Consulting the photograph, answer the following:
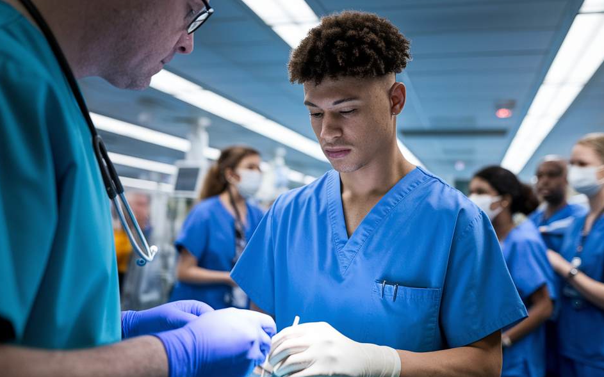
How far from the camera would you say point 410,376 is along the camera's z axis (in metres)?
1.01

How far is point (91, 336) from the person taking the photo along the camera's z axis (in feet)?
2.28

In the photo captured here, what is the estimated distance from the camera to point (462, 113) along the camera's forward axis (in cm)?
631

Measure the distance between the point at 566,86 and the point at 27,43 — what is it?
17.9 ft

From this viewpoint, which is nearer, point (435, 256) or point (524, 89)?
point (435, 256)

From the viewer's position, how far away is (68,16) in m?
0.74

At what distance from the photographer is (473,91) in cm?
524

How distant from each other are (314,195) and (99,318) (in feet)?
2.70

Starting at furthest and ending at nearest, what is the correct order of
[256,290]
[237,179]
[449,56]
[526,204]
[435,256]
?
1. [449,56]
2. [237,179]
3. [526,204]
4. [256,290]
5. [435,256]

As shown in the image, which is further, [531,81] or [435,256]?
[531,81]

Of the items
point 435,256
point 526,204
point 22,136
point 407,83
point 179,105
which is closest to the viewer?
point 22,136

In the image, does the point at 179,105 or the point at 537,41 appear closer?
the point at 537,41

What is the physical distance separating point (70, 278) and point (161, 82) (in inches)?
201

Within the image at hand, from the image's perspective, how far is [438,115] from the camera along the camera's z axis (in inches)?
252

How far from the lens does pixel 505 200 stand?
8.93 feet

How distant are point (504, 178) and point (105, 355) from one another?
268cm

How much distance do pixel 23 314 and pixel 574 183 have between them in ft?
10.0

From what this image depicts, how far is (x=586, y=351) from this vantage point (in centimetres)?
233

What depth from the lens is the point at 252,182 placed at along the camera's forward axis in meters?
3.34

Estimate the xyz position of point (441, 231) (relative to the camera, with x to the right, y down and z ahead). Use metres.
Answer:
(0.37, 0.11, 1.16)

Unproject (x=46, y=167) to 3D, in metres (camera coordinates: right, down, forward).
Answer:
(-0.33, -0.03, 0.58)

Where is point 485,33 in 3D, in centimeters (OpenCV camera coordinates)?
(151, -128, 363)

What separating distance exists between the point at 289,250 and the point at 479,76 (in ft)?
13.6
